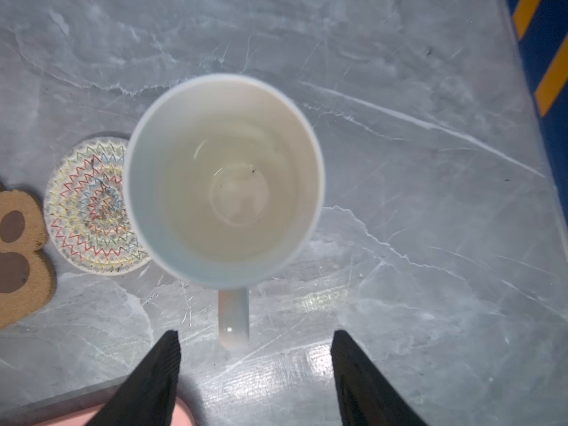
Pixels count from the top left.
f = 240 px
[INFO] camera depth of the plain white cup seen at <223, 180>: 19.0 cm.
[INFO] depth reading for point <176, 406>: 18.6 cm.
[INFO] 3D distance between the plain white cup seen at <223, 180> and point <359, 342>: 17.4 cm.
[INFO] point <377, 22> z-depth: 21.7 cm.
[INFO] point <421, 269> depth value: 22.4 cm.
[INFO] point <37, 87>–point <421, 269> distance: 36.1 cm.
[INFO] point <0, 61> depth (from camera): 17.4 cm.
